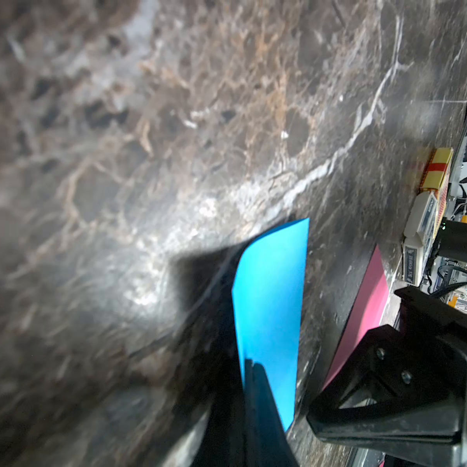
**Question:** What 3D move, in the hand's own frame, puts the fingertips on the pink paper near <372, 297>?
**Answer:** 4.5in to the right / 3.0in down / 4.9in forward.

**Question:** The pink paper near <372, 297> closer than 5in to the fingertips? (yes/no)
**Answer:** No.

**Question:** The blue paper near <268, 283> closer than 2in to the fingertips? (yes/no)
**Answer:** Yes.

